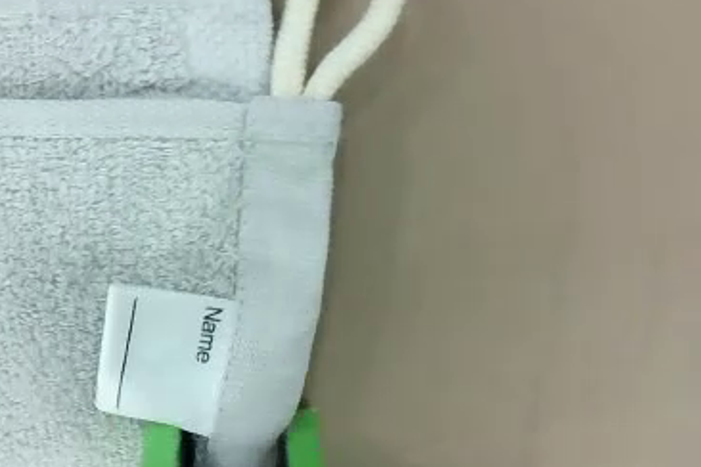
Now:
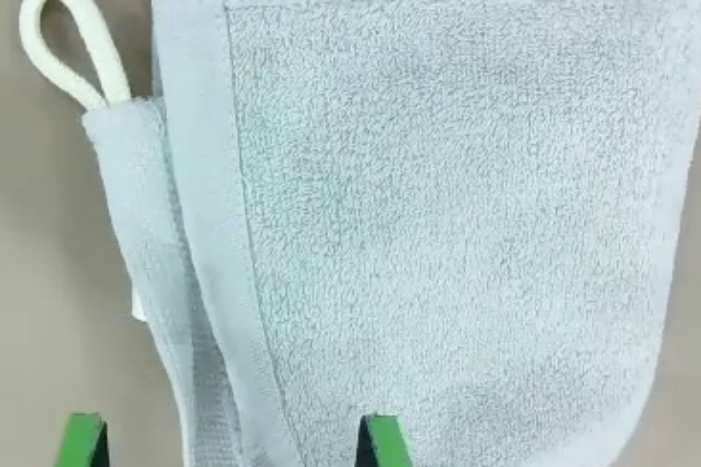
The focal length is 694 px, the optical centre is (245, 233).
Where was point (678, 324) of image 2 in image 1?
out of view
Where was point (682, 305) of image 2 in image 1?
out of view
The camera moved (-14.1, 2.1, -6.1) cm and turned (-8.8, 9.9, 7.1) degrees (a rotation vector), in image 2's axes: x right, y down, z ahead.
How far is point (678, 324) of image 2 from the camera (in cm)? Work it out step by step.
In image 1: out of view, so can't triangulate
Estimated depth ~ 25.1 cm
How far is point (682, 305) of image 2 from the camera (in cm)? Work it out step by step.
In image 1: out of view, so can't triangulate
Estimated depth ~ 24.7 cm
